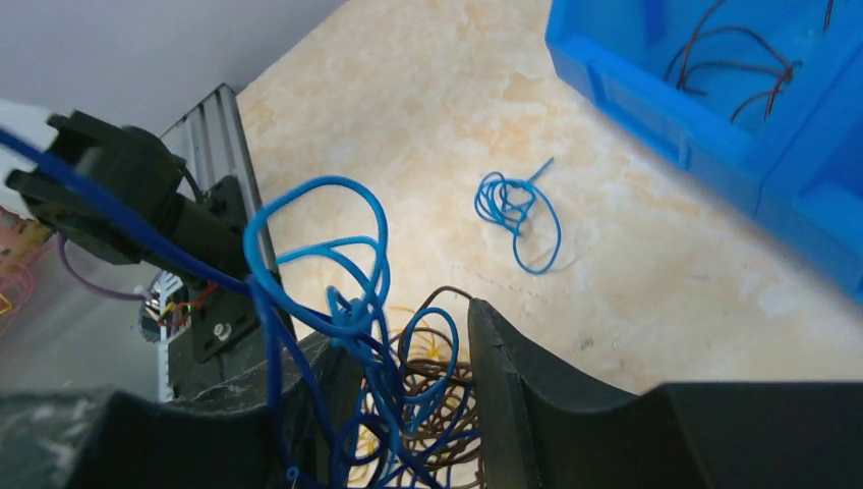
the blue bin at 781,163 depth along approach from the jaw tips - 48 millimetres
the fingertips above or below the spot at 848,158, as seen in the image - below
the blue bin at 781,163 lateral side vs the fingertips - right
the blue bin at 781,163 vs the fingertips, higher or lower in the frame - higher
